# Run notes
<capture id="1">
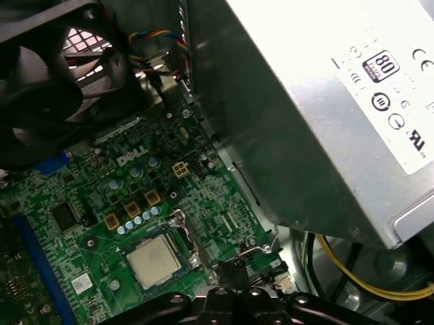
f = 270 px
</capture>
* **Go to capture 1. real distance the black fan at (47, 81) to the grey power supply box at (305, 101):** 109 millimetres
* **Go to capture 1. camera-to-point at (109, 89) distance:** 162 millimetres
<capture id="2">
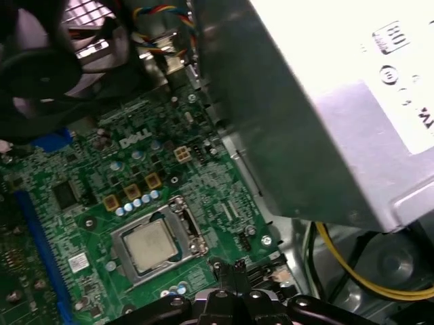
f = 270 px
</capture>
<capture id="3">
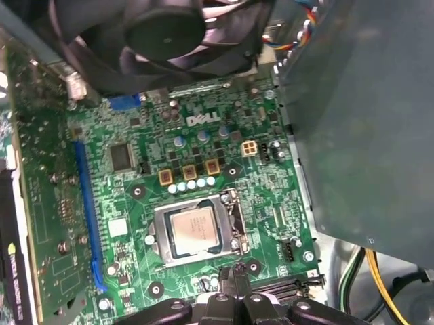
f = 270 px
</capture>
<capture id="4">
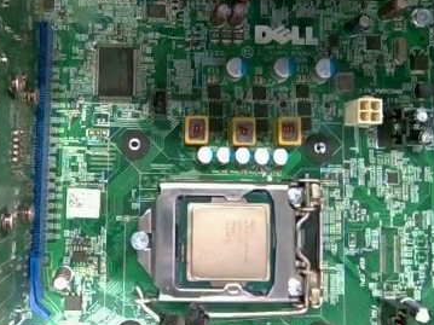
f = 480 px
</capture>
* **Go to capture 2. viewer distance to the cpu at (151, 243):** 206 millimetres
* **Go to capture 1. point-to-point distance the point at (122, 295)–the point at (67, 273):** 47 millimetres
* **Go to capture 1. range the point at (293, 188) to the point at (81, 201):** 172 millimetres
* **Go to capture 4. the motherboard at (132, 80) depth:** 190 millimetres
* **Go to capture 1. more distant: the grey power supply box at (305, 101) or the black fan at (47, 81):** the black fan
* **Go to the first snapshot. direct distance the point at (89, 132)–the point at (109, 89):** 35 millimetres
